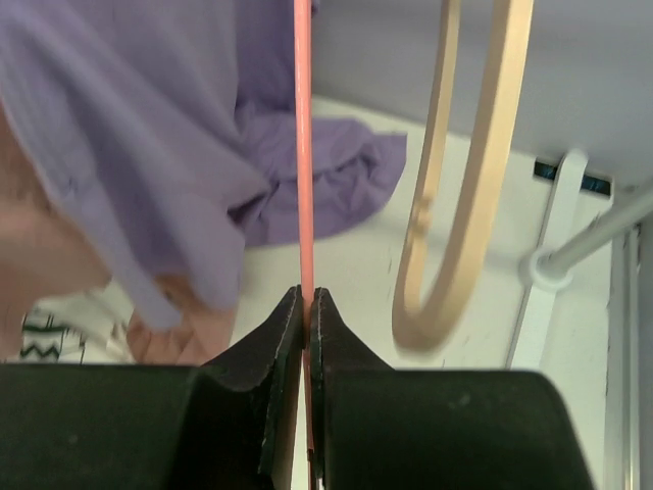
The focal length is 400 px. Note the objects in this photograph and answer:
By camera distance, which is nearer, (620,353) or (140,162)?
(140,162)

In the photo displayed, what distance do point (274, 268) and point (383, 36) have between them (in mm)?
320

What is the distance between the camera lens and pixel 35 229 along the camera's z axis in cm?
26.2

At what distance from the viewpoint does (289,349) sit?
0.293ft

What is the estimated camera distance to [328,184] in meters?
0.524

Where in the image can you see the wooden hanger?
[480, 205]

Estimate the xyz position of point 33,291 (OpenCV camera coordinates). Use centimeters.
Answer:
(-23.5, 3.2, 31.7)

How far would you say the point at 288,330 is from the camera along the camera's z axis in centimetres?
9.9

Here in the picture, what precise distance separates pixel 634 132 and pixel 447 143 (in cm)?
22.9

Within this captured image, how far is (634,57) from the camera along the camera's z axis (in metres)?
0.422

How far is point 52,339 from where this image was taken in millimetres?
453

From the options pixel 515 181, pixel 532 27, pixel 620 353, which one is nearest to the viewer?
pixel 532 27

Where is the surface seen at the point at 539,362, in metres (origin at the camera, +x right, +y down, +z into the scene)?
(0.241, 0.127, 0.449)

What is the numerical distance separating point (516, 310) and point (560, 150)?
9.78 inches

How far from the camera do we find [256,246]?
20.18 inches

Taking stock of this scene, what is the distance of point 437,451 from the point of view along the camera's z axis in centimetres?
3.1

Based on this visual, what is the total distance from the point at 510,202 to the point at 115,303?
1.744ft

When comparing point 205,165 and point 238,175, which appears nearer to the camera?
point 205,165
